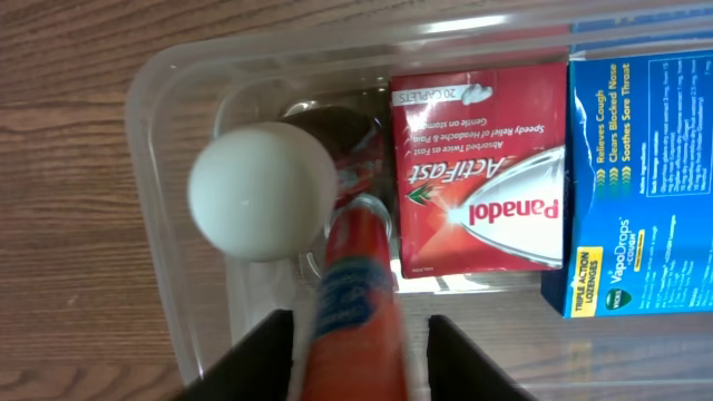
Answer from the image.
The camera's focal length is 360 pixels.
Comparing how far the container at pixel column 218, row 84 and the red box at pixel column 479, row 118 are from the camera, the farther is the container.
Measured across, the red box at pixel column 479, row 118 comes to three inches.
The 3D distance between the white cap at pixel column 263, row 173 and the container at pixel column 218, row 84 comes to five inches.
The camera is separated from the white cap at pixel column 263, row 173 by three inches.
